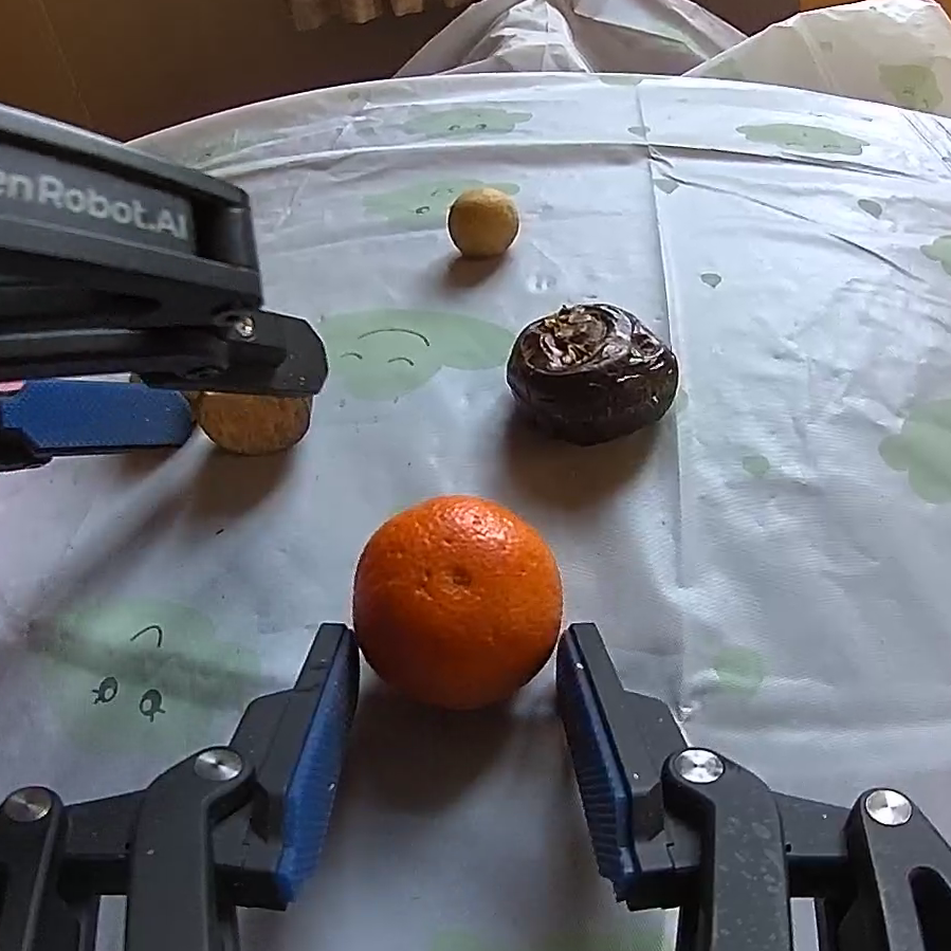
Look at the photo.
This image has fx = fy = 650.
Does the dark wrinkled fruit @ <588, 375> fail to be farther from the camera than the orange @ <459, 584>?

no

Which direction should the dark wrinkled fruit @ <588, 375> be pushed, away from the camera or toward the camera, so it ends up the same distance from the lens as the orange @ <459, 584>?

toward the camera

